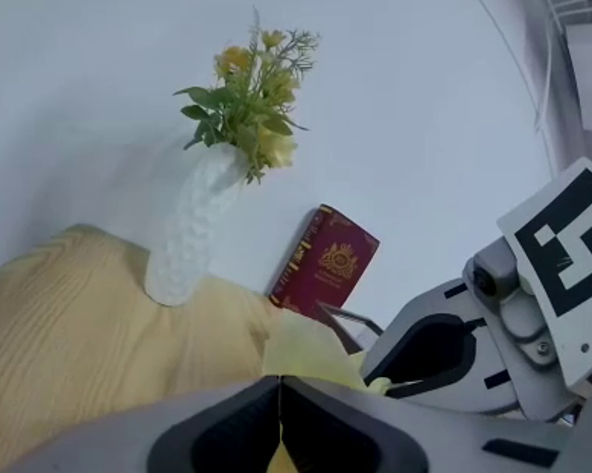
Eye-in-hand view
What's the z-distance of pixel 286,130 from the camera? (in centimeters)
About 25.2 cm.

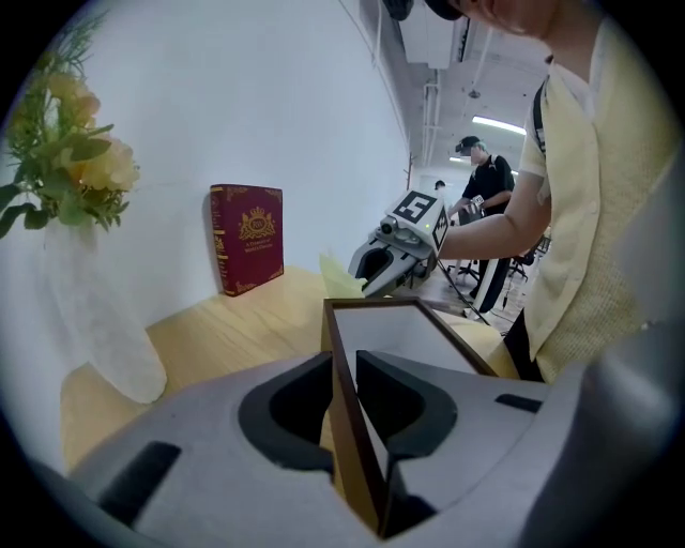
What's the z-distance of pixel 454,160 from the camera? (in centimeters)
About 330.9 cm.

